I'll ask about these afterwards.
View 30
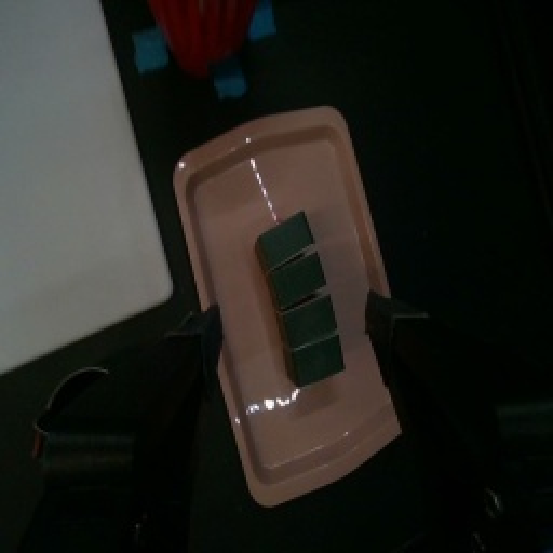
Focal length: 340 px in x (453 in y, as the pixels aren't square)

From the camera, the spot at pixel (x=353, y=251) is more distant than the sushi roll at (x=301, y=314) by 52 mm.
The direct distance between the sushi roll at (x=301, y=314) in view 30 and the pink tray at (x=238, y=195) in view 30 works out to 93 mm.
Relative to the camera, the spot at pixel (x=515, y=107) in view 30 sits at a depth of 343 mm.
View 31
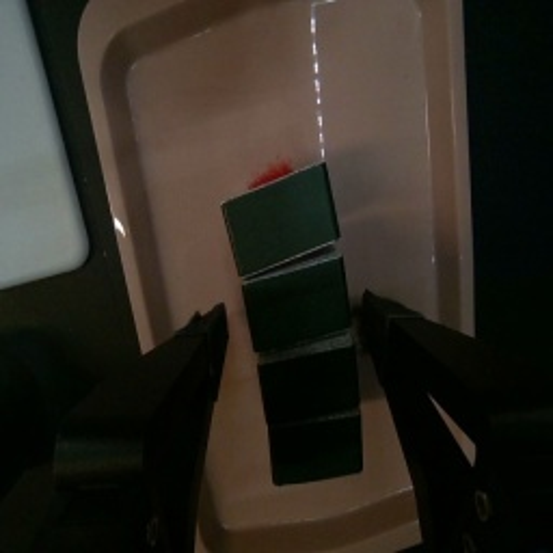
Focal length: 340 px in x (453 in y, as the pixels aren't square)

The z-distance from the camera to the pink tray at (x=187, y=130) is 150 mm.
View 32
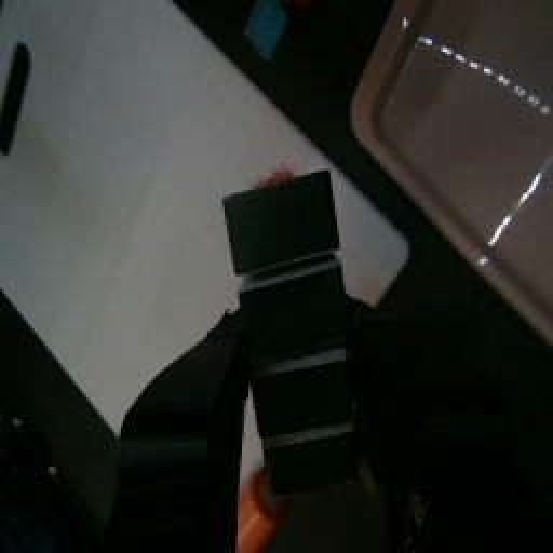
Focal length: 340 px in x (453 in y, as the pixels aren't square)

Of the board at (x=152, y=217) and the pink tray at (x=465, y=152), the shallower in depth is the pink tray.
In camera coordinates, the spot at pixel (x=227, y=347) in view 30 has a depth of 271 mm.
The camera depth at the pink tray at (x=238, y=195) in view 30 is 280 mm.
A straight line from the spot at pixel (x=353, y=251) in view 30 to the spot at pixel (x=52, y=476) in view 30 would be 258 mm long.
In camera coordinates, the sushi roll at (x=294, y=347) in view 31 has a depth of 131 mm.
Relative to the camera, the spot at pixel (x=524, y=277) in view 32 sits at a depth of 205 mm.
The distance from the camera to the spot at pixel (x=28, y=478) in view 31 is 176 mm.
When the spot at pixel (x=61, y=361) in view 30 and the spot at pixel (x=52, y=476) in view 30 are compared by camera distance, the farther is the spot at pixel (x=61, y=361) in view 30.
